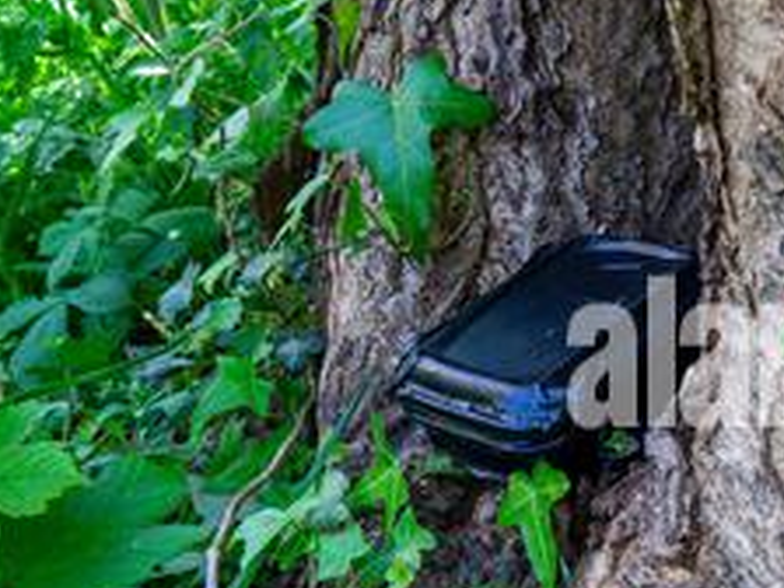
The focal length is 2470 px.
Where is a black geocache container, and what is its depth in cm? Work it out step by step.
Pixel: (530, 351)
Edge pixels: (428, 432), (677, 246)
Apparent size = √((677 - 428)² + (432 - 246)²) = 311 px
Actual size ≈ 12.8 cm
Depth = focal length · actual size / apparent size = 2470 · 12.8 / 311 = 101.7 cm
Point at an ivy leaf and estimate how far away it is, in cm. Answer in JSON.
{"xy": [96, 540], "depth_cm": 105.7}
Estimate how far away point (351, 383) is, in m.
1.128
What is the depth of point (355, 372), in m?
1.128
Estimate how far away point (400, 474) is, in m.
1.039
